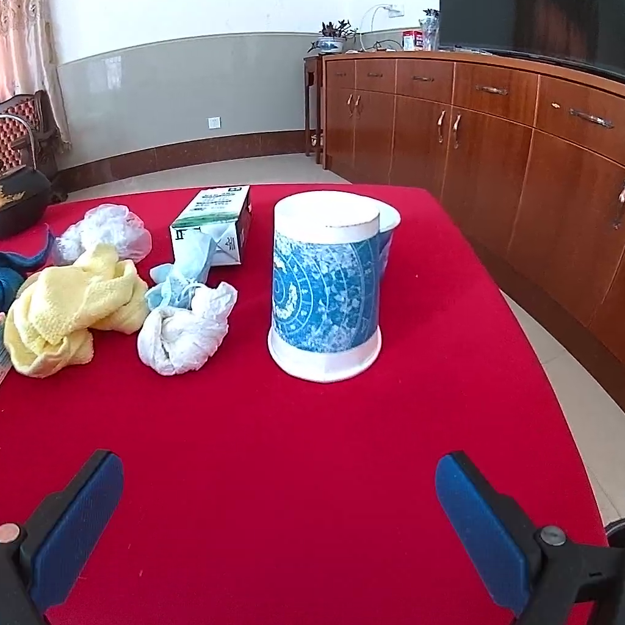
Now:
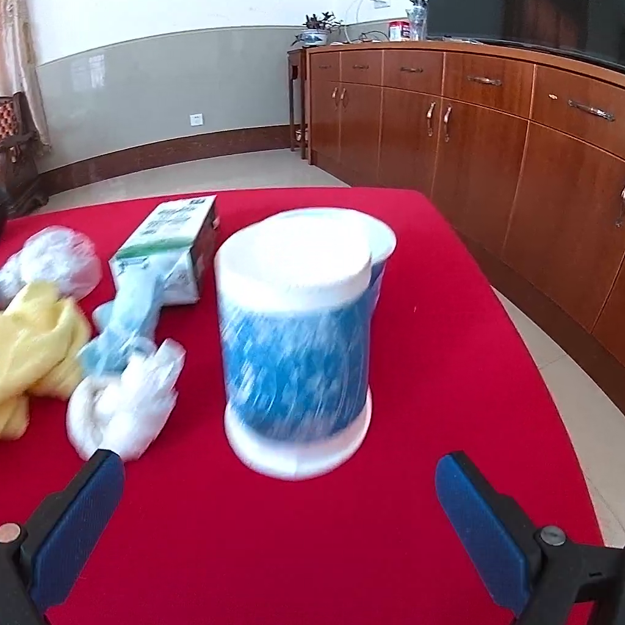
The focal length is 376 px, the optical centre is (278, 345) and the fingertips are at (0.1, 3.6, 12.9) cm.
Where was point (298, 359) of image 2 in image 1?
[329, 280]
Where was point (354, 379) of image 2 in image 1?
[368, 303]
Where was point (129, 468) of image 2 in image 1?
[188, 379]
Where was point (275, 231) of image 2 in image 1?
[311, 198]
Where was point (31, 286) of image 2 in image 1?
[98, 246]
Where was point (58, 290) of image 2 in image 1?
[117, 253]
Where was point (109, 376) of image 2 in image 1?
[174, 308]
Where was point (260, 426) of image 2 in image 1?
[297, 338]
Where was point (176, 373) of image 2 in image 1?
[231, 304]
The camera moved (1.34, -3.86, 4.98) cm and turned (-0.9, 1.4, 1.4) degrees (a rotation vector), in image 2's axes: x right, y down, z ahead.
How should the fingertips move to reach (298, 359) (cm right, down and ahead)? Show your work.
Same point in image 1: (329, 280)
Lens distortion: small
Without the rotation = (329, 280) rotated by (0.9, -1.4, -1.4) degrees = (318, 273)
Shift in y = 273 - 359 = -86 px
Pixels from centre = 273 - 345 = -72 px
Depth = (focal length * move down - pixels from centre * move ahead) / shift = (376 * (-3.86) - (-72) * 4.98) / (-86) = (-1451.36 - (-358.56)) / (-86) = -1092.8 / (-86) = 12.7 cm
Right of the camera = (x - centre x) * depth / focal length = (298 - 278) * 12.7 / 376 = 0.7 cm
Down from the camera = (y - centre y) * depth / focal length = (359 - 345) * 12.7 / 376 = 0.5 cm
From the fingertips = (right, down, depth) - fingertips = (0.7, 0.5, 12.7) - (0.1, 3.6, 12.9) = (0.6, -3.1, -0.2) cm
If I closed now, would that point be between the fingertips? no
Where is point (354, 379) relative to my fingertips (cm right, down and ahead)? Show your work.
Same point in image 1: (368, 303)
Lens distortion: small
Without the rotation = (368, 303) rotated by (0.9, -1.4, -1.4) degrees = (357, 295)
Shift in y = 295 - 379 = -84 px
Pixels from centre = 295 - 345 = -50 px
Depth = (focal length * move down - pixels from centre * move ahead) / shift = (376 * (-3.86) - (-50) * 4.98) / (-84) = (-1451.36 - (-249)) / (-84) = -1202.36 / (-84) = 14.3 cm
Right of the camera = (x - centre x) * depth / focal length = (354 - 278) * 14.3 / 376 = 2.9 cm
Down from the camera = (y - centre y) * depth / focal length = (379 - 345) * 14.3 / 376 = 1.3 cm
From the fingertips = (right, down, depth) - fingertips = (2.9, 1.3, 14.3) - (0.1, 3.6, 12.9) = (2.8, -2.3, 1.4) cm
If I closed now, would that point be between the fingertips? no
